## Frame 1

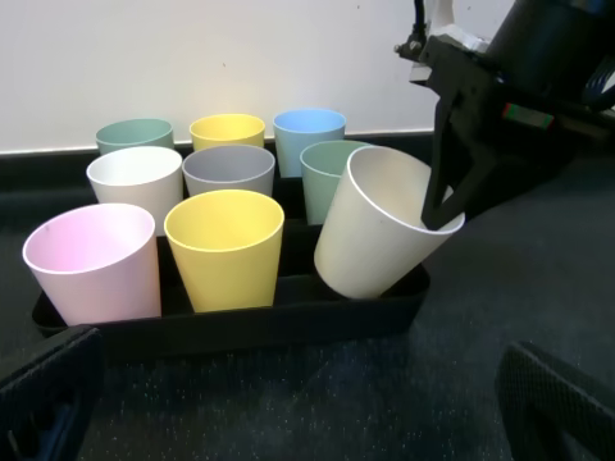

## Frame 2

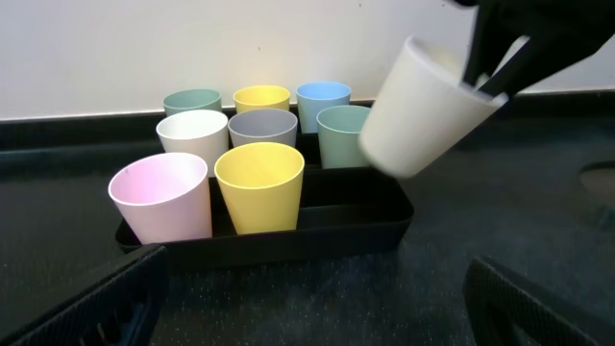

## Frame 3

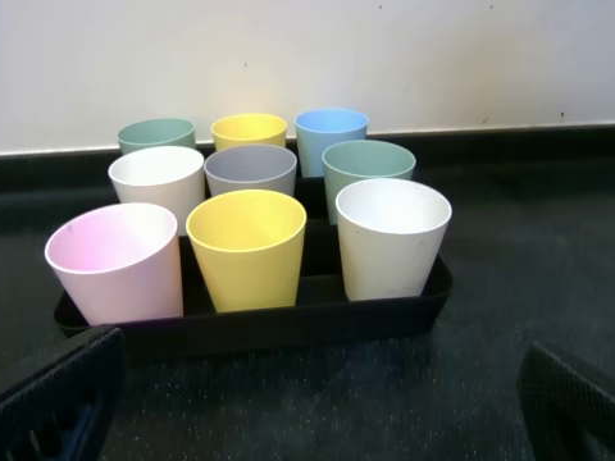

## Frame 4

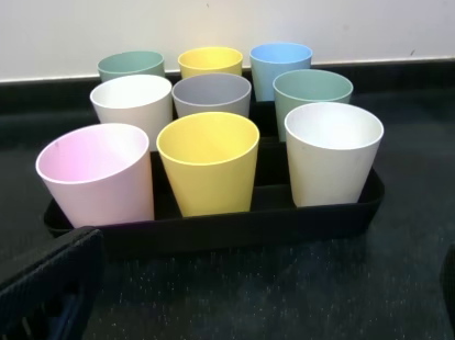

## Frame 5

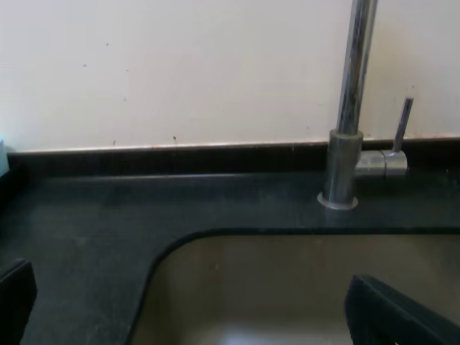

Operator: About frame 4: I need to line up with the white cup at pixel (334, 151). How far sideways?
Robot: 0.045 m right
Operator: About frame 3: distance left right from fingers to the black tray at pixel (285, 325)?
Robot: 0.019 m left
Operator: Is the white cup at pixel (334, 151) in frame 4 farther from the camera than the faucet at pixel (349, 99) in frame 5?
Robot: Nope
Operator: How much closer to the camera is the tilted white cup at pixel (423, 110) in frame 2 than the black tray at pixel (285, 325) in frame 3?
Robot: 0.066 m
